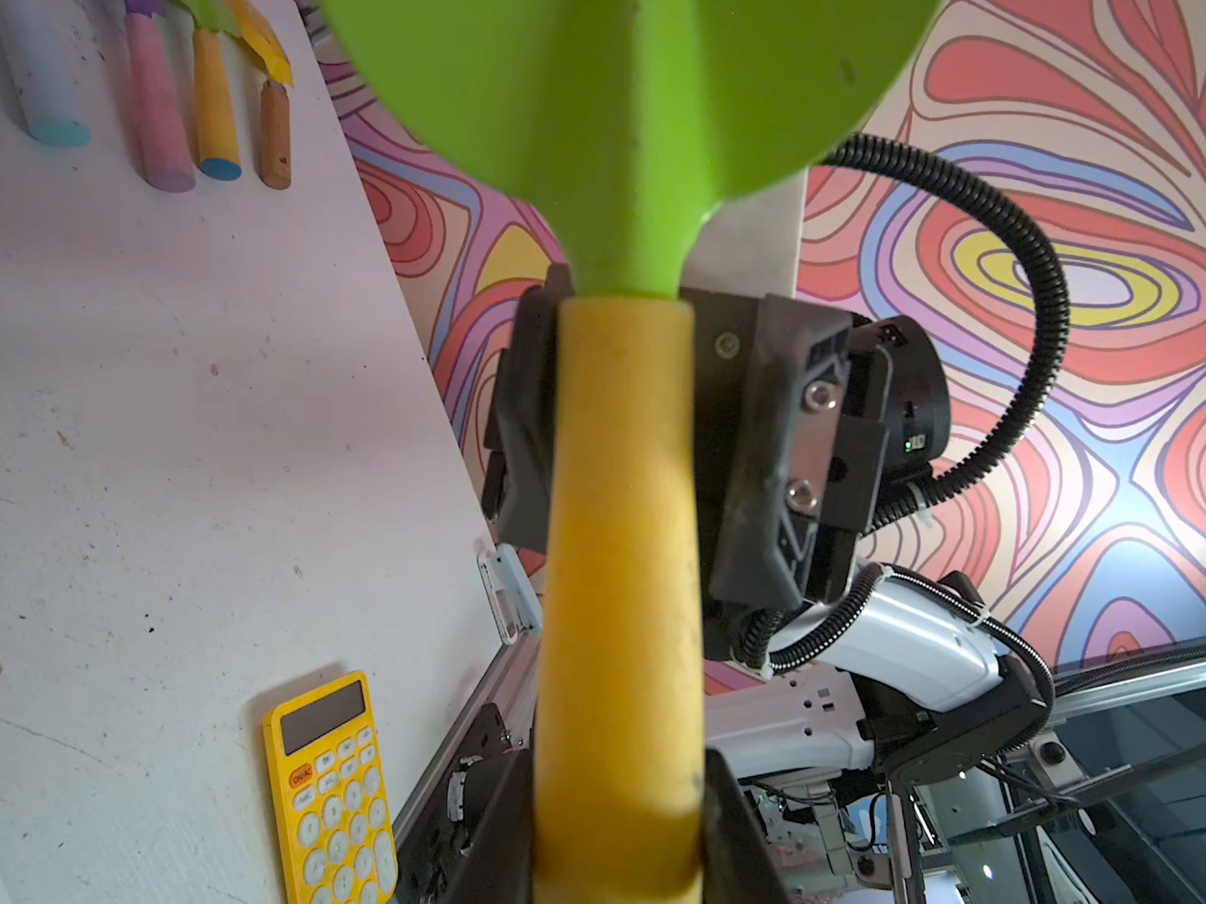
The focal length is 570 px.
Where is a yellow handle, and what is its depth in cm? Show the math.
Pixel: (618, 679)
Edge pixels: (543, 639), (699, 641)
Size in pixels = sqrt((699 - 543)**2 + (641 - 639)**2) = 156 px
Physical size ~ 2.1 cm
Distance = focal length * physical size / size in pixels = 570 * 2.1 / 156 = 7.7 cm
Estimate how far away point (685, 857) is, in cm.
7.2
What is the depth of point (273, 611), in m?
0.36
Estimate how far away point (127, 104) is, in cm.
36.2
